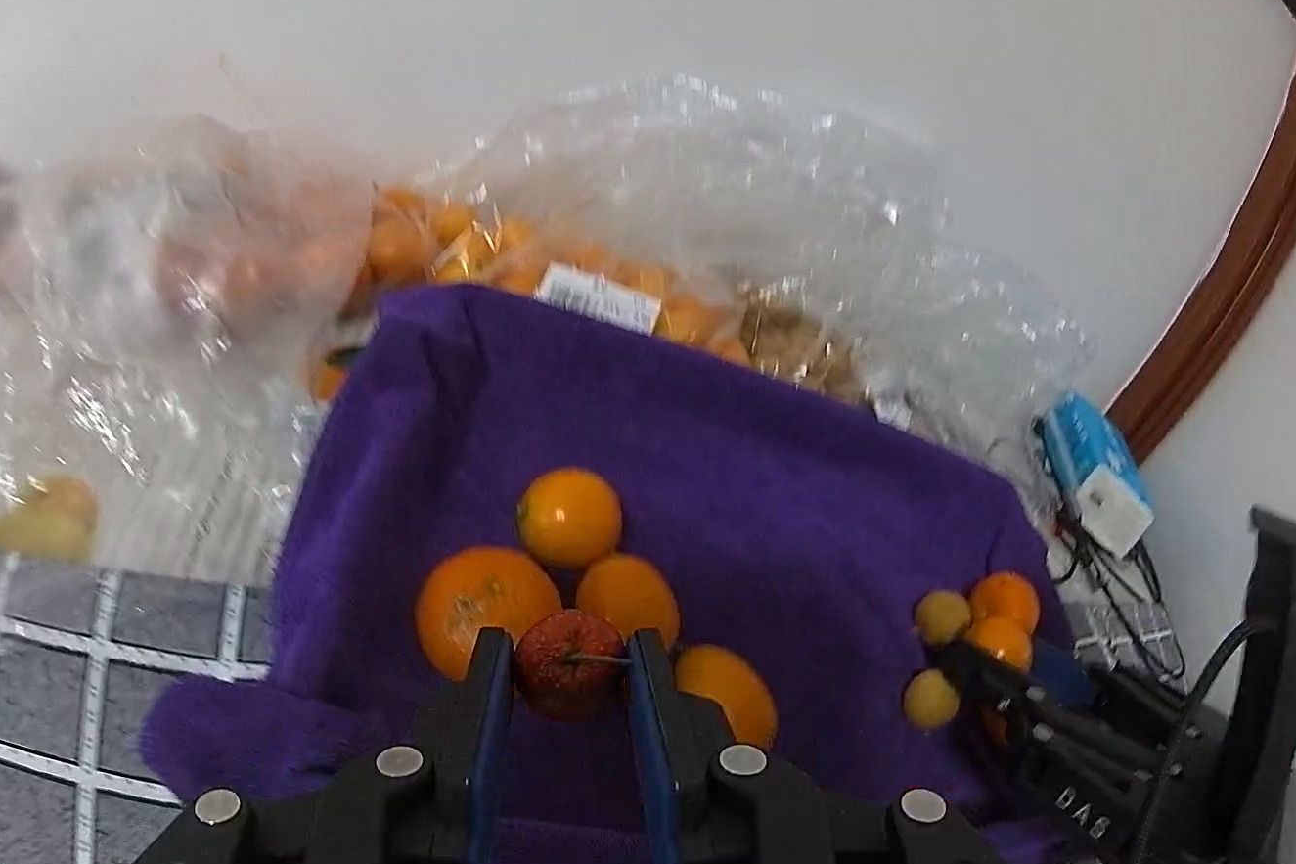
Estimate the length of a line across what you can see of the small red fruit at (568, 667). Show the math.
Real size: about 2.2 cm
Endpoints: (566, 720), (571, 610)
Apparent size = sqrt((571 - 566)^2 + (720 - 610)^2) = 110 px
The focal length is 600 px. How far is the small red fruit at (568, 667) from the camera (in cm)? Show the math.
Depth = focal length * real size / apparent size = 600 * 2.2 / 110 = 12.0 cm
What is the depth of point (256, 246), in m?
0.205
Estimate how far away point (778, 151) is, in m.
0.280
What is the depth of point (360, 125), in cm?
29.1
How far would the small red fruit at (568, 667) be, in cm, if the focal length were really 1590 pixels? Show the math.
Depth = focal length * real size / apparent size = 1590 * 2.2 / 110 = 31.8 cm
